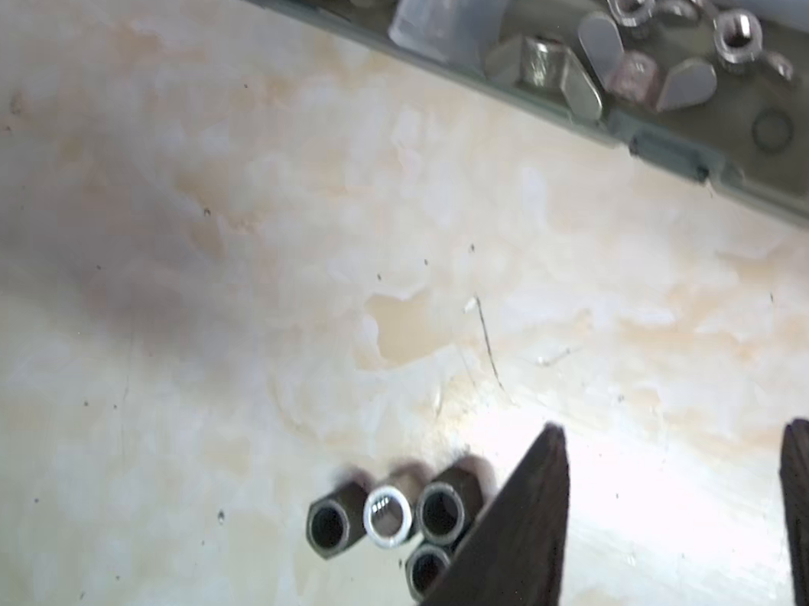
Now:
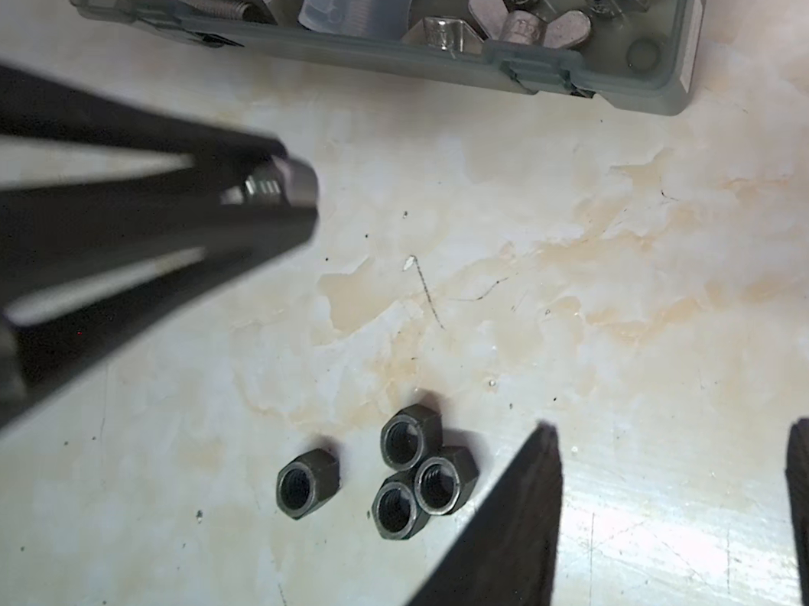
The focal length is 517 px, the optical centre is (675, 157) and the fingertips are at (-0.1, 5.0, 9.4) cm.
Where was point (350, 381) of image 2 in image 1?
[393, 418]
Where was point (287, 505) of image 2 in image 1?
[318, 542]
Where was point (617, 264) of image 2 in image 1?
[708, 365]
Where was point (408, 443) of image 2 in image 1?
[446, 509]
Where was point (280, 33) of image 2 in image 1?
[359, 30]
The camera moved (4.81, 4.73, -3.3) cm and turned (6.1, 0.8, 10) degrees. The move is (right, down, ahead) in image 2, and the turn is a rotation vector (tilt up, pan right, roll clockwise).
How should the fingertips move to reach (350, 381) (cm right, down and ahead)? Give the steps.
Match in image 1: (393, 418)
Lens distortion: small
With the camera's turn undone = (393, 418) rotated by (-6.1, -0.8, -10) degrees = (422, 544)
Shift in y = 544 - 381 = 163 px
Pixels from centre = 544 - 157 = 387 px
Depth = (focal length * move down - pixels from centre * move ahead) / shift = (517 * 4.73 - 387 * (-3.3)) / 163 = (2445.41 - (-1277.1)) / 163 = 3722.51 / 163 = 22.8 cm
Right of the camera ≈ -14.3 cm
Down from the camera ≈ 9.3 cm
From the fingertips = (right, down, depth) - fingertips = (-14.3, 9.3, 22.8) - (-0.1, 5.0, 9.4) = (-14.2, 4.3, 13.4) cm
If I closed now, would that point be between the fingertips? no
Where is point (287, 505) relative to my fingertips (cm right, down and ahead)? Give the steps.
Match in image 1: (318, 542)
Lens distortion: small
With the camera's turn undone = (318, 542) rotated by (-6.1, -0.8, -10) degrees = (356, 705)
Shift in y = 705 - 505 = 200 px
Pixels from centre = 705 - 157 = 548 px
Depth = (focal length * move down - pixels from centre * move ahead) / shift = (517 * 4.73 - 548 * (-3.3)) / 200 = (2445.41 - (-1808.4)) / 200 = 4253.81 / 200 = 21.3 cm
Right of the camera ≈ -16.0 cm
Down from the camera ≈ 13.5 cm
From the fingertips = (right, down, depth) - fingertips = (-16.0, 13.5, 21.3) - (-0.1, 5.0, 9.4) = (-15.9, 8.5, 11.9) cm
If I closed now, would that point be between the fingertips? no
